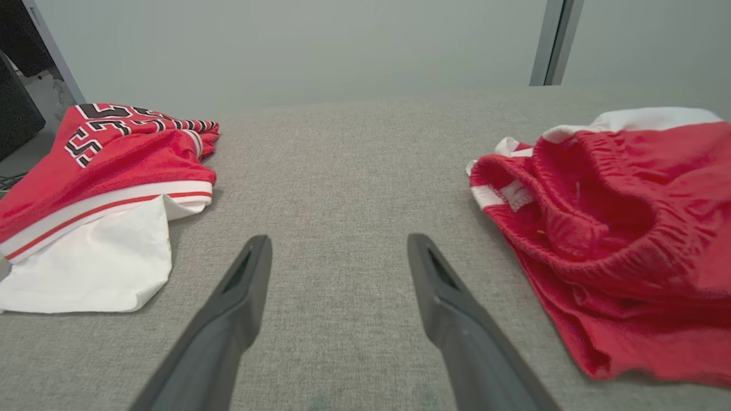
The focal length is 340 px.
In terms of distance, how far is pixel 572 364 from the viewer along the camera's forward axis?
6.13 inches

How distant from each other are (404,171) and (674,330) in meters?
0.177

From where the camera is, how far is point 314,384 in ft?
0.512

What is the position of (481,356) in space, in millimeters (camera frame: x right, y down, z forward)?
(21, 28, 66)

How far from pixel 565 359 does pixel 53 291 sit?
292mm

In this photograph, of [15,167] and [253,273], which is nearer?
[253,273]

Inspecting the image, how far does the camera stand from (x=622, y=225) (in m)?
0.154

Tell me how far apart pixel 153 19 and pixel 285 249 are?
0.640m

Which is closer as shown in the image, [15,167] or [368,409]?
[368,409]

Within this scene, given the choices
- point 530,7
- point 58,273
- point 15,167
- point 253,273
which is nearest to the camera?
point 253,273

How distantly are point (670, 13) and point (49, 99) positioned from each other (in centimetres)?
194.6

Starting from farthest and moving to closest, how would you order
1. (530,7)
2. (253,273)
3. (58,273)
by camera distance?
(530,7), (58,273), (253,273)

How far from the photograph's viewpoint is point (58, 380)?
164 millimetres

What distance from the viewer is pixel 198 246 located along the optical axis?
0.738 feet

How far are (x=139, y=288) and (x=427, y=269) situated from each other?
0.618 feet

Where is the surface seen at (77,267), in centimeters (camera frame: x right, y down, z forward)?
(-19.2, 4.2, 21.6)

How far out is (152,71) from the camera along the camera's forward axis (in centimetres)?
66.3

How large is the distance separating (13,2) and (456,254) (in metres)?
1.421

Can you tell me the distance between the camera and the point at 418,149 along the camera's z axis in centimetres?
29.4

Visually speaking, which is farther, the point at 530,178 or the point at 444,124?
the point at 444,124

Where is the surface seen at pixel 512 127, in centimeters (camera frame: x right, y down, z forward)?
(13.0, -6.9, 31.1)

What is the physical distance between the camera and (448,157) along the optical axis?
28.0cm

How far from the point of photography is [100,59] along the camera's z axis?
0.648 meters
